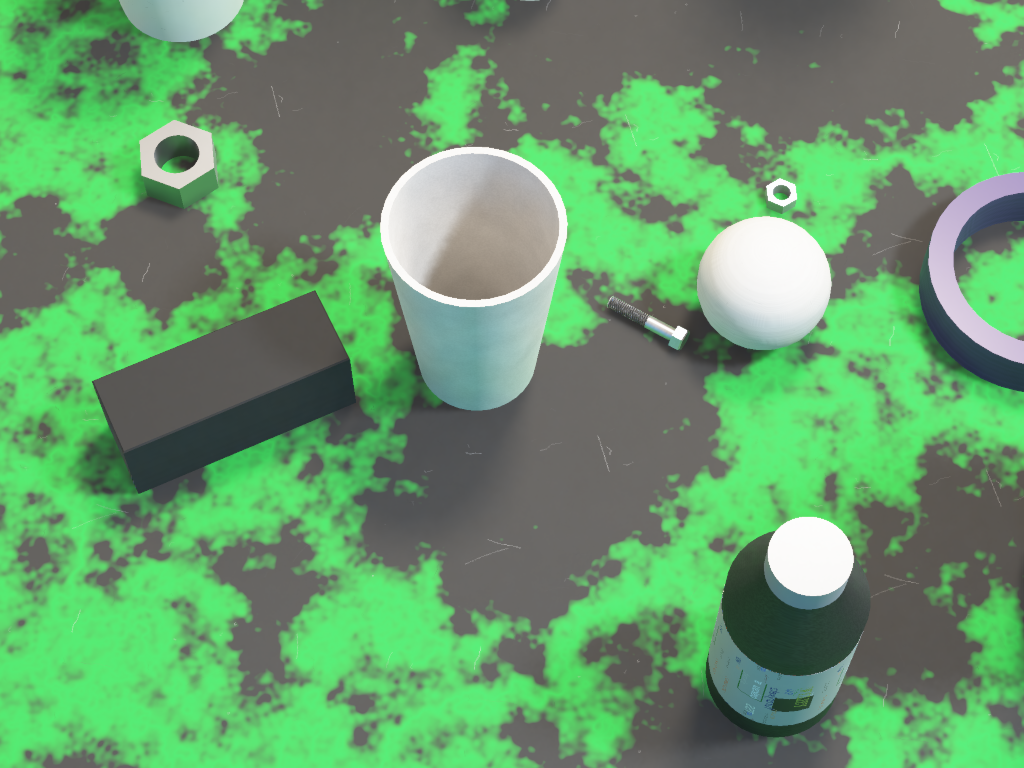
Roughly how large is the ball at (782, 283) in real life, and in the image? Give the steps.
Actual size: about 5.5 cm
Edges: (697, 283), (830, 283)
Size in pixels = 830 - 697 = 133 px
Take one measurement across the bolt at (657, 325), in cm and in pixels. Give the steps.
Actual size: about 3.9 cm
Edges: (610, 298), (685, 342)
Size in pixels = sqrt((685 - 610)^2 + (342 - 298)^2) = 87 px
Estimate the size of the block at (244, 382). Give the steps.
Actual size: about 10.0 cm
Edges: (114, 437), (341, 342)
Size in pixels = sqrt((341 - 114)^2 + (437 - 342)^2) = 246 px
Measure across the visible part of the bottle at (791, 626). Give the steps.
Actual size: about 5.1 cm
Edges: (719, 609), (857, 643)
Size in pixels = sqrt((857 - 719)^2 + (643 - 609)^2) = 142 px
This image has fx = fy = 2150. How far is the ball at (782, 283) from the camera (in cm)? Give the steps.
Distance = focal length * actual size / size in pixels = 2150 * 5.5 / 133 = 88.9 cm
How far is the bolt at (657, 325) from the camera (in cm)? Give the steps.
Distance = focal length * actual size / size in pixels = 2150 * 3.9 / 87 = 96.4 cm
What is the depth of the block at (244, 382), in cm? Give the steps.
Distance = focal length * actual size / size in pixels = 2150 * 10.0 / 246 = 87.4 cm
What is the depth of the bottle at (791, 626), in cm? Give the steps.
Distance = focal length * actual size / size in pixels = 2150 * 5.1 / 142 = 77.2 cm
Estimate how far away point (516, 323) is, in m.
0.839
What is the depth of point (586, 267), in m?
0.948
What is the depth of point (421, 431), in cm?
91.2
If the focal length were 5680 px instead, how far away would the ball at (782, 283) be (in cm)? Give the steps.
Distance = focal length * actual size / size in pixels = 5680 * 5.5 / 133 = 234.9 cm
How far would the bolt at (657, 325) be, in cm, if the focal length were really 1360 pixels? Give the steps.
Distance = focal length * actual size / size in pixels = 1360 * 3.9 / 87 = 61.0 cm
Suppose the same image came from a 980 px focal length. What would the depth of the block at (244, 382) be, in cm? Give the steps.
Distance = focal length * actual size / size in pixels = 980 * 10.0 / 246 = 39.8 cm
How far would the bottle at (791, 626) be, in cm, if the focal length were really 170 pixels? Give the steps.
Distance = focal length * actual size / size in pixels = 170 * 5.1 / 142 = 6.1 cm
